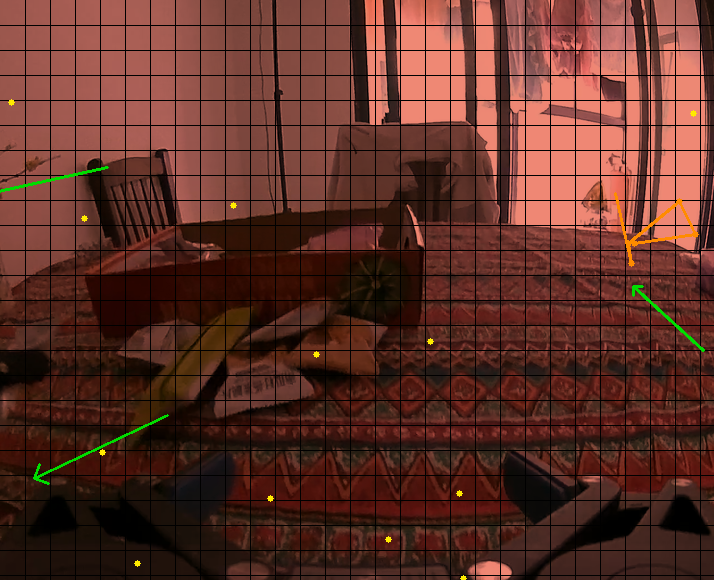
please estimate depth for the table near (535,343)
That's 31.0 centimeters.
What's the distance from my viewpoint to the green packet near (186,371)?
Roughly 24.2 centimeters.
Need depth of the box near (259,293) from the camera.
That's 34.2 centimeters.
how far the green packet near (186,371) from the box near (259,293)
Approximately 11.4 centimeters.
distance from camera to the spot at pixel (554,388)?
25.0 centimeters.
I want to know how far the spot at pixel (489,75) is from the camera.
About 190.9 centimeters from the camera.
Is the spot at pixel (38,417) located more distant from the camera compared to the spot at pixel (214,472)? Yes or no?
Yes
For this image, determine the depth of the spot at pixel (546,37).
Depth: 221.1 centimeters.
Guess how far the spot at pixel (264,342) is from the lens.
Roughly 29.6 centimeters from the viewpoint.
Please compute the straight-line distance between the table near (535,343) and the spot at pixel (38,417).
Roughly 40.8 centimeters.
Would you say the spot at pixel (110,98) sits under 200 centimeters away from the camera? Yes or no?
Yes
